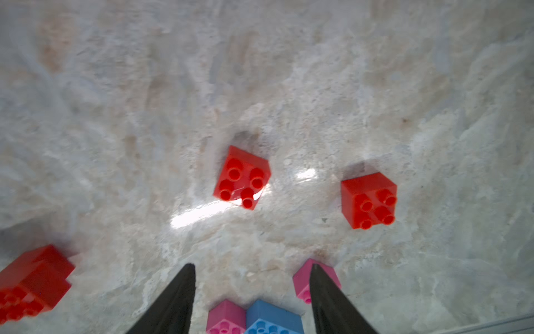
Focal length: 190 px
Give the vertical distance between the gripper's pointing direction and the long blue brick @ (269, 319) in the hand-mounted camera view. [mm]
143mm down.

